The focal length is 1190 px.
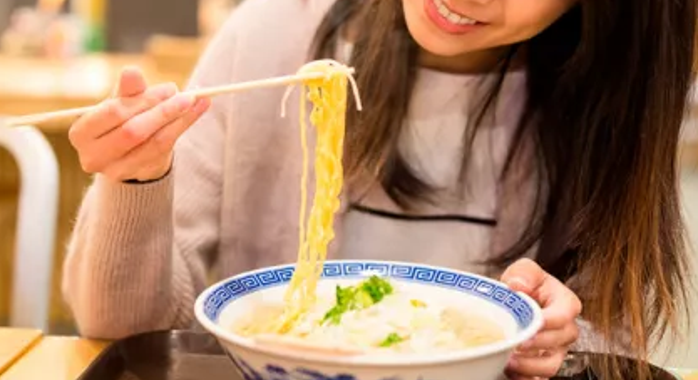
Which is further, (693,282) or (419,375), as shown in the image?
(693,282)

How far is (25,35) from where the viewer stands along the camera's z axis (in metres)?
4.36

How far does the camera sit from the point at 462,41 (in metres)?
1.32

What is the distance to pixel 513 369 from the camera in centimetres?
118

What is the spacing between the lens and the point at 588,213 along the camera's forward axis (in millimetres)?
1431

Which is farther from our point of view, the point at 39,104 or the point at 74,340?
the point at 39,104

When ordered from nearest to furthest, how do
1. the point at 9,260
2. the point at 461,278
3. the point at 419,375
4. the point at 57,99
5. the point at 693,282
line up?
1. the point at 419,375
2. the point at 461,278
3. the point at 693,282
4. the point at 57,99
5. the point at 9,260

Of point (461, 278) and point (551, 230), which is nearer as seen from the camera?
point (461, 278)

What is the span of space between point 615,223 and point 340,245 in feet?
1.24

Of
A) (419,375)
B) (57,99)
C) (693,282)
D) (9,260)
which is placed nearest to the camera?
(419,375)

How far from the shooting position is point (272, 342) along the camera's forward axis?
3.20 feet

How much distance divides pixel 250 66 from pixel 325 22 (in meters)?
0.12

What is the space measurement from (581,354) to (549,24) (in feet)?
1.26

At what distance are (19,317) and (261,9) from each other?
22.3 inches

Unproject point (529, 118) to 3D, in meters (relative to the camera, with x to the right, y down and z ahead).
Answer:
(0.24, -0.10, 1.59)

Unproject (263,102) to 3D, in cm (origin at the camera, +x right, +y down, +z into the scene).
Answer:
(-12, -12, 161)

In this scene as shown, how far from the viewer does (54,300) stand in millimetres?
3819

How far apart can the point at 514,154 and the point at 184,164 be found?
44 centimetres

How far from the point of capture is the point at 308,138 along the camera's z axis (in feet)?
5.26

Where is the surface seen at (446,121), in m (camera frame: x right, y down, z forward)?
(0.13, -0.09, 1.60)

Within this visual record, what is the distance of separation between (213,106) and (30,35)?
9.67 feet

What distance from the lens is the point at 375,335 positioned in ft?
3.47

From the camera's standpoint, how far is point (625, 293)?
1356mm
